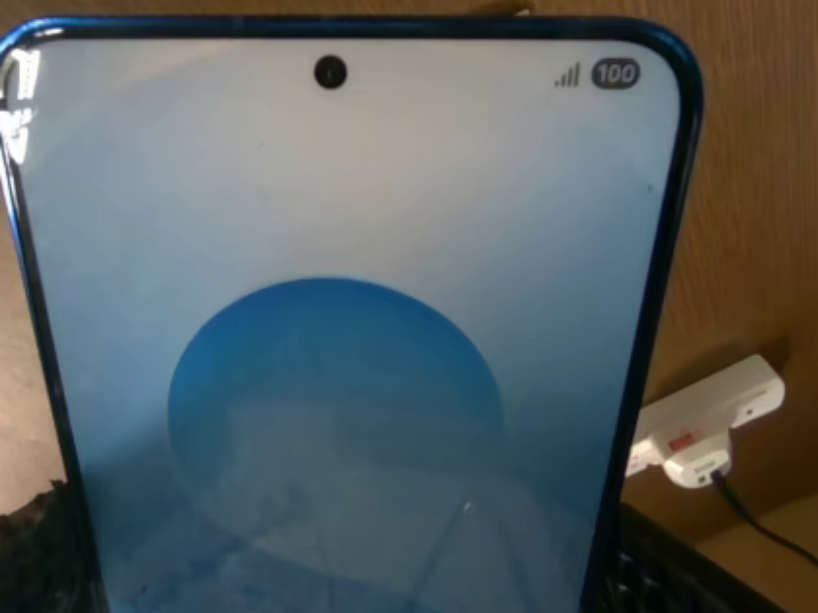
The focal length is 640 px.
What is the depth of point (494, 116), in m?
0.066
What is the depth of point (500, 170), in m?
0.068
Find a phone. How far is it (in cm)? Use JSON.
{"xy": [344, 207], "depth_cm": 7.0}
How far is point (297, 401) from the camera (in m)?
0.080
